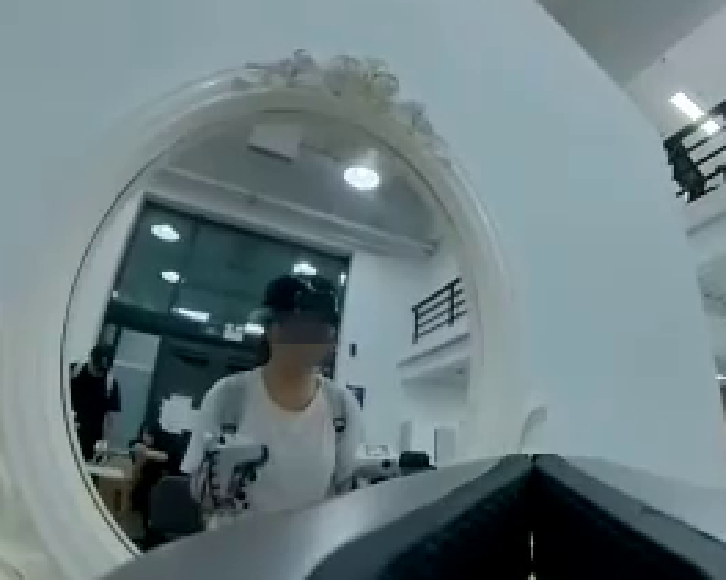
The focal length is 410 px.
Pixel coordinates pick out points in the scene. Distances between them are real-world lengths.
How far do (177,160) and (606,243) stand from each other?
2.297 ft

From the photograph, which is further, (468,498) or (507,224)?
(507,224)

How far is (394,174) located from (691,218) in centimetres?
303.9

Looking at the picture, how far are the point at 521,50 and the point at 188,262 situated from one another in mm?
794

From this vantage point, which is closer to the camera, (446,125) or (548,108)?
(446,125)

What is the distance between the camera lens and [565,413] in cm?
51.9

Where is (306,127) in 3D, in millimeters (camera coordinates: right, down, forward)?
(-82, -209, 544)

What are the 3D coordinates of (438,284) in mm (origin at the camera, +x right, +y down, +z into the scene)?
(98, -7, 548)

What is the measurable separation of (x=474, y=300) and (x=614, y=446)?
321 millimetres

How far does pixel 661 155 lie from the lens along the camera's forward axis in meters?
0.950

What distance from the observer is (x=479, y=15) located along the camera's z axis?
76.7cm

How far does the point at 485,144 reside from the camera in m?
0.626

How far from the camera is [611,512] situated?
6.5 centimetres

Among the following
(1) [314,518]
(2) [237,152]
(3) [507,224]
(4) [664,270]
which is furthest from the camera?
(4) [664,270]

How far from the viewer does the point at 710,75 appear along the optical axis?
313.1 cm

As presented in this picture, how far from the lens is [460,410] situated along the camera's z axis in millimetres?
492

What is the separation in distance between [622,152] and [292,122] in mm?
787

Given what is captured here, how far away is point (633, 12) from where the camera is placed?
305.7 cm

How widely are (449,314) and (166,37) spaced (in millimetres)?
501

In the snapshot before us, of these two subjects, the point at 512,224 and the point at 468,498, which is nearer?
the point at 468,498

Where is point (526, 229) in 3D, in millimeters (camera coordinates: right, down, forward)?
(248, -93, 602)

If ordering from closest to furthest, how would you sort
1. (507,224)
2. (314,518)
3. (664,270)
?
(314,518) < (507,224) < (664,270)

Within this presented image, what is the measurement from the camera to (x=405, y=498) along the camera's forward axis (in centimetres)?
8.7
